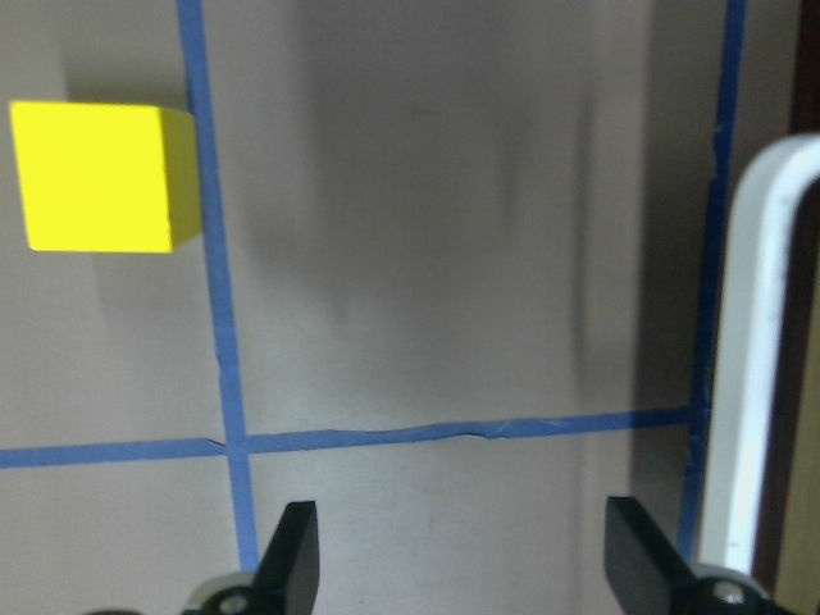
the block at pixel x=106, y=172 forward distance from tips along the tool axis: 6 cm
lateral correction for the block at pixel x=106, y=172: left
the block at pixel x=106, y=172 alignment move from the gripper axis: 12 cm left, 10 cm up
